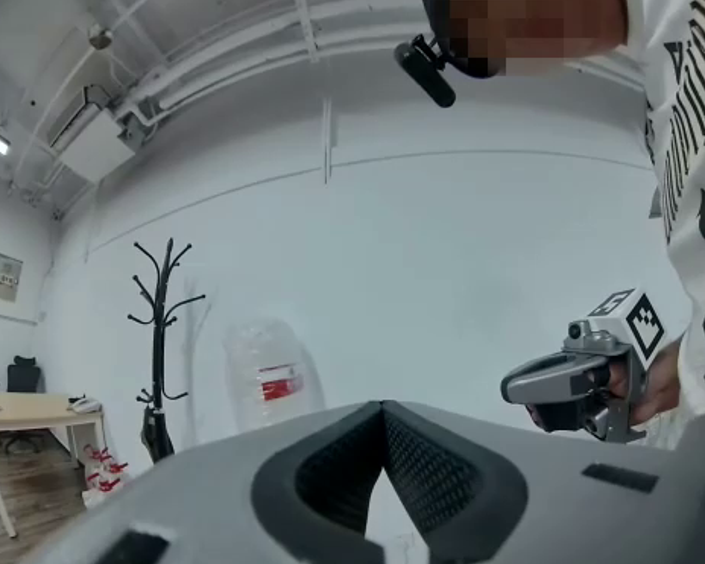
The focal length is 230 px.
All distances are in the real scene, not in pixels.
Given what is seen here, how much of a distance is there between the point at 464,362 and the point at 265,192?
129.5 cm

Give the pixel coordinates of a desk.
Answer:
(32, 423)

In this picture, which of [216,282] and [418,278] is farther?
[216,282]

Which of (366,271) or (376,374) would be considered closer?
(376,374)

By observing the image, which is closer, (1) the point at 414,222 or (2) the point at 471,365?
(2) the point at 471,365

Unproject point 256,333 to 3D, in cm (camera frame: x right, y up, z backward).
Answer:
(-31.6, -16.6, -71.9)

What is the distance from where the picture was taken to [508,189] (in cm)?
91.8

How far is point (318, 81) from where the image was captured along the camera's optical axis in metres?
1.46

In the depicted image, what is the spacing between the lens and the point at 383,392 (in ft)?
2.69

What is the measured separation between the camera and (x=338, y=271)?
39.08 inches

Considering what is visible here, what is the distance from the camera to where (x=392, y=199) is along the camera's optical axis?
40.54 inches

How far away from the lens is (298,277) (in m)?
1.03

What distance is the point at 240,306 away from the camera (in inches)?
41.53

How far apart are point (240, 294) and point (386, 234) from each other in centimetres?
74.4

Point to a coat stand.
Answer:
(158, 344)

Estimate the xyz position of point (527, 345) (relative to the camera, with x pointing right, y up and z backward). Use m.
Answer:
(0.690, -0.253, -0.736)

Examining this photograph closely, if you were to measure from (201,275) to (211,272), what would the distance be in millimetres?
81

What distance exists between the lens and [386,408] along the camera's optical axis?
96 millimetres

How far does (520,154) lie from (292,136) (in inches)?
52.62
